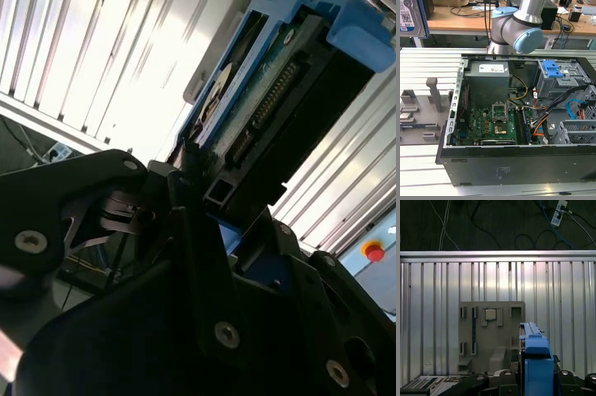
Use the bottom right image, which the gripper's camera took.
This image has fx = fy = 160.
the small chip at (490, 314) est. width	0.03 metres
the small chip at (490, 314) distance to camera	0.50 metres
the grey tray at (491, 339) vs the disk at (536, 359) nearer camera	The disk
